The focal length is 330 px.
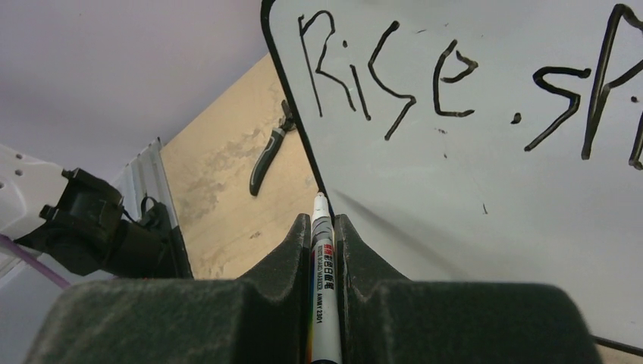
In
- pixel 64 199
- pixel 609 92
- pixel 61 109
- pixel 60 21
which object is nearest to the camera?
pixel 609 92

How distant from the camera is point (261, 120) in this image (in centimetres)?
49.4

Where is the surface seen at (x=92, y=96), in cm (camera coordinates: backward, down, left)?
(-54.6, -15.0, 39.4)

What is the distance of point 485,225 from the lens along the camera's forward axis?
0.172 metres

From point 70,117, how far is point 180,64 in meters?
0.201

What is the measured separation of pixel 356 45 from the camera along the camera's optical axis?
155 mm

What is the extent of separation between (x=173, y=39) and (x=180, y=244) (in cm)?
35.8

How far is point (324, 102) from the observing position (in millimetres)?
184

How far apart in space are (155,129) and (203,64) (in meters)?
0.153

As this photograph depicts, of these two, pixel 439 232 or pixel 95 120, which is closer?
pixel 439 232

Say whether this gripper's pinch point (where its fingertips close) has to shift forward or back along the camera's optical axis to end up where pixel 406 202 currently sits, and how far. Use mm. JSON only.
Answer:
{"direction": "forward", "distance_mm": 45}

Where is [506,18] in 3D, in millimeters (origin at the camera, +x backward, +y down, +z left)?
(-118, -61, -65)

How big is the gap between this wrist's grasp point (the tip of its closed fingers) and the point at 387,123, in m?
0.071

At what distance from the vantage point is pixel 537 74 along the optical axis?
0.401 feet

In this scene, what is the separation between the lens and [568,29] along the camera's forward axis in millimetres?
110

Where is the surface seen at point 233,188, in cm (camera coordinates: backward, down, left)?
(-44.1, 0.3, 12.7)

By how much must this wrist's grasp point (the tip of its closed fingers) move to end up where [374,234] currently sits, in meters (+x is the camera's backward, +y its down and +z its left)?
(-0.077, 0.007, -0.034)

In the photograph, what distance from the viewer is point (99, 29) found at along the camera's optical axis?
0.502 meters

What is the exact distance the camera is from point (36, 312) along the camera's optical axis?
1.692 ft

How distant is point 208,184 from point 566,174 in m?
0.433

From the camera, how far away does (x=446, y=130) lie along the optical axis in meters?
0.154

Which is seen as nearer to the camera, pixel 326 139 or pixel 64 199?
pixel 326 139

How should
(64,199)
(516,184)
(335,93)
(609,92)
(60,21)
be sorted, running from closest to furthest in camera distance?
1. (609,92)
2. (516,184)
3. (335,93)
4. (64,199)
5. (60,21)

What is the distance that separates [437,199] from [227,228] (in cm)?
29.4

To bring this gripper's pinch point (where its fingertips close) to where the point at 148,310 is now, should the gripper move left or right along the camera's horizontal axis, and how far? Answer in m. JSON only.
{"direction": "left", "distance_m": 0.016}

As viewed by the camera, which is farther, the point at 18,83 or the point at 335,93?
the point at 18,83
